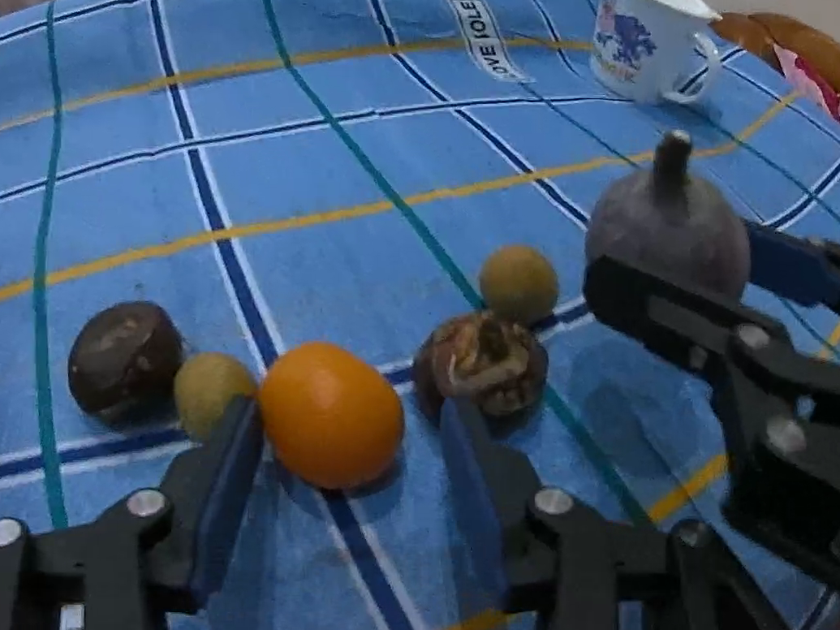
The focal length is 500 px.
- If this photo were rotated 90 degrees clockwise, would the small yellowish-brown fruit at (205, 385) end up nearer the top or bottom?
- Top.
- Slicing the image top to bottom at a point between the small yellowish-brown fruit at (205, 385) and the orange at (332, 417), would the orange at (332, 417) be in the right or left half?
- Right.
